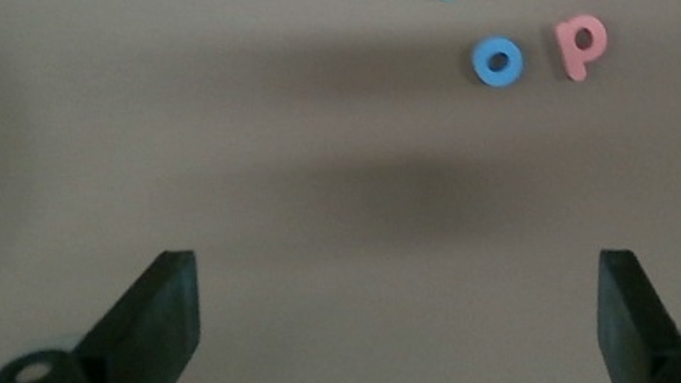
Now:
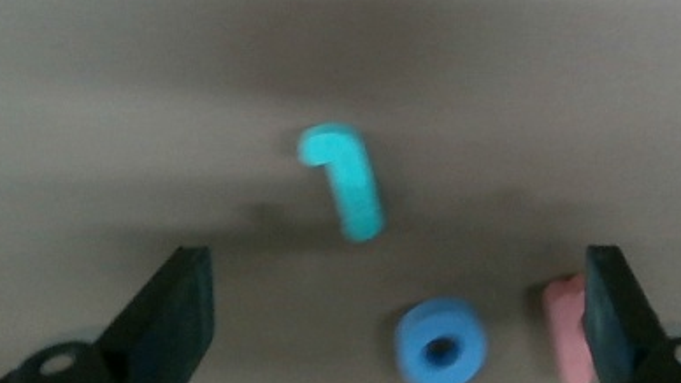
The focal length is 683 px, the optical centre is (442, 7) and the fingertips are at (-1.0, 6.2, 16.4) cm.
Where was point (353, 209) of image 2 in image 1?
out of view
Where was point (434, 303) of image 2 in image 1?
[491, 38]
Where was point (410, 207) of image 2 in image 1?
out of view
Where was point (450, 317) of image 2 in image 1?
[501, 41]
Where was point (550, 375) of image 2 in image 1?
[563, 78]
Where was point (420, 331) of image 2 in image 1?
[485, 49]
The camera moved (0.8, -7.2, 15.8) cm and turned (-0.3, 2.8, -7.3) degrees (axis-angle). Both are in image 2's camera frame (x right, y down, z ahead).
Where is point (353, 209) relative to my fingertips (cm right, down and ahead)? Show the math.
In image 1: out of view, so can't triangulate
Depth by eye: about 18.7 cm
Right of the camera = (x - centre x) * depth / focal length = (353 - 442) * 18.7 / 683 = -2.4 cm
Down from the camera = (y - centre y) * depth / focal length = (209 - 7) * 18.7 / 683 = 5.5 cm
From the fingertips = (right, down, depth) - fingertips = (-2.4, 5.5, 18.7) - (-1.0, 6.2, 16.4) = (-1.4, -0.7, 2.3) cm
Would closing now pinch that exact spot? no
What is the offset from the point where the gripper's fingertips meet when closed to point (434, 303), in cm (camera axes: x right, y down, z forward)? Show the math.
In image 1: (491, 38)
Lens distortion: small
Without the rotation = (491, 38) rotated by (0.3, -2.8, 7.3) degrees = (454, 38)
Parallax in y = 38 - 303 = -265 px
Pixels from centre = 38 - 7 = 31 px
Depth = (focal length * move down - pixels from centre * move ahead) / parallax = (683 * (-7.2) - 31 * 15.8) / (-265) = (-4917.6 - 489.8) / (-265) = -5407.4 / (-265) = 20.4 cm
Right of the camera = (x - centre x) * depth / focal length = (434 - 442) * 20.4 / 683 = -0.2 cm
Down from the camera = (y - centre y) * depth / focal length = (303 - 7) * 20.4 / 683 = 8.8 cm
From the fingertips = (right, down, depth) - fingertips = (-0.2, 8.8, 20.4) - (-1.0, 6.2, 16.4) = (0.8, 2.6, 4.0) cm
Would closing now pinch that exact spot? no
